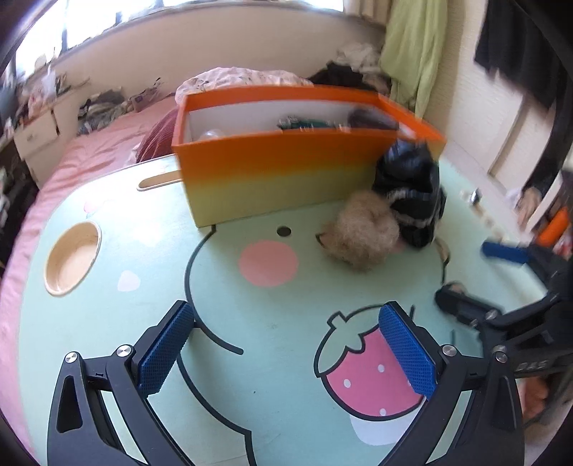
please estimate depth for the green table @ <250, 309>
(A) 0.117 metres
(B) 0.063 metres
A
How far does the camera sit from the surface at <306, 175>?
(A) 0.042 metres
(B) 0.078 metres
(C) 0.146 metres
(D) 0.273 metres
C
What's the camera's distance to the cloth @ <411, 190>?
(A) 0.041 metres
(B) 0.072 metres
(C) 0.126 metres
C
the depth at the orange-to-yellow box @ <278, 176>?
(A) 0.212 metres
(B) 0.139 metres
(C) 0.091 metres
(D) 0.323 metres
B
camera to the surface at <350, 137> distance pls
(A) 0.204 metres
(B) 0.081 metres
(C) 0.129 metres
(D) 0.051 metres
C
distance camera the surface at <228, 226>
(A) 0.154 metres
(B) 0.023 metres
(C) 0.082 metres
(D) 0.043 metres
A
